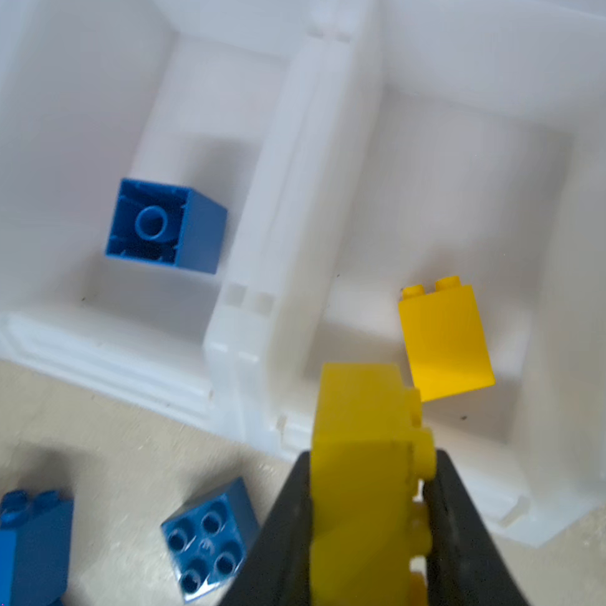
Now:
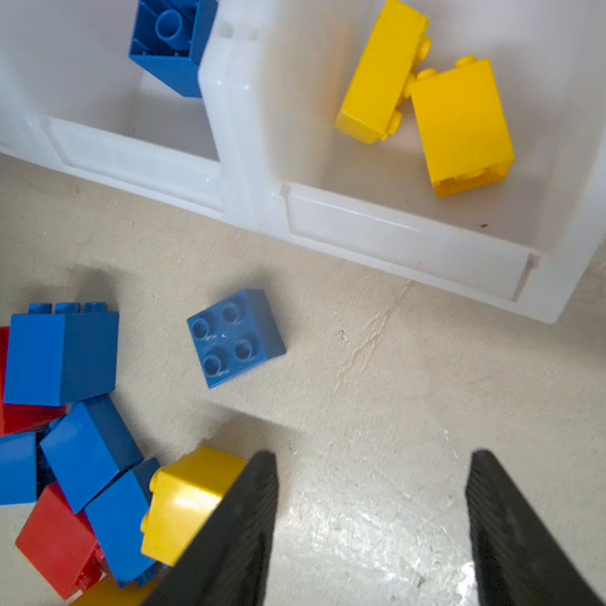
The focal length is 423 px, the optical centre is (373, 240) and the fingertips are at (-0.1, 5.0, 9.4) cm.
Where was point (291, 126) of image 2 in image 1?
[288, 355]
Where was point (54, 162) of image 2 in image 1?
[6, 352]
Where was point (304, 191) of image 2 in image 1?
[298, 419]
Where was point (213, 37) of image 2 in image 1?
[222, 302]
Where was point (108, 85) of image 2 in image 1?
[69, 257]
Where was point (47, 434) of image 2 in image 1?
out of view
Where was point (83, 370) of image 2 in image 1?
[33, 584]
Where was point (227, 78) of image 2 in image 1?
[235, 345]
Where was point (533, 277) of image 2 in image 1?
[523, 518]
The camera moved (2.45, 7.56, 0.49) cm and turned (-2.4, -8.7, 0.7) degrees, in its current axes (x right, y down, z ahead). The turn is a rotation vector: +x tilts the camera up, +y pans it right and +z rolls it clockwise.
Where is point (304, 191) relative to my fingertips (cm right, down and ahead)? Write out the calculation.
Match in image 1: (298, 419)
Lens distortion: small
Without the rotation = (298, 419) rotated by (2.4, 8.7, -0.7) degrees = (366, 397)
Parallax in y = 397 - 191 = 206 px
Pixels from centre = 397 - 240 = 157 px
Depth = (focal length * move down - pixels from centre * move ahead) / parallax = (423 * 7.56 - 157 * 0.49) / 206 = (3197.88 - 76.93) / 206 = 3120.95 / 206 = 15.2 cm
Right of the camera ≈ -2.5 cm
Down from the camera ≈ -1.6 cm
From the fingertips = (right, down, depth) - fingertips = (-2.5, -1.6, 15.2) - (-0.1, 5.0, 9.4) = (-2.4, -6.6, 5.8) cm
Between the fingers? no
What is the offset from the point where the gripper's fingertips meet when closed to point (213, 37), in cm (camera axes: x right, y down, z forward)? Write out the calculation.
Match in image 1: (222, 302)
Lens distortion: small
Without the rotation = (222, 302) rotated by (2.4, 8.7, -0.7) degrees = (292, 283)
Parallax in y = 283 - 37 = 246 px
Pixels from centre = 283 - 240 = 43 px
Depth = (focal length * move down - pixels from centre * move ahead) / parallax = (423 * 7.56 - 43 * 0.49) / 246 = (3197.88 - 21.07) / 246 = 3176.81 / 246 = 12.9 cm
Right of the camera ≈ -4.9 cm
Down from the camera ≈ -5.8 cm
From the fingertips = (right, down, depth) - fingertips = (-4.9, -5.8, 12.9) - (-0.1, 5.0, 9.4) = (-4.8, -10.8, 3.5) cm
Between the fingers? no
